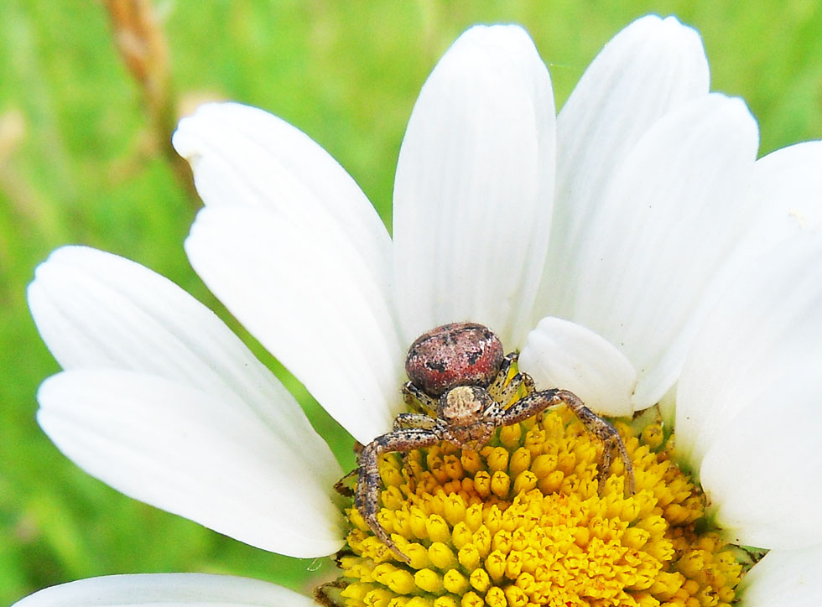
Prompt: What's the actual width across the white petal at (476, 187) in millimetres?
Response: 7

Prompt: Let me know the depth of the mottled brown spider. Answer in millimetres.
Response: 63

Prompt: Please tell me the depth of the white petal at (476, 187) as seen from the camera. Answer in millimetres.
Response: 64

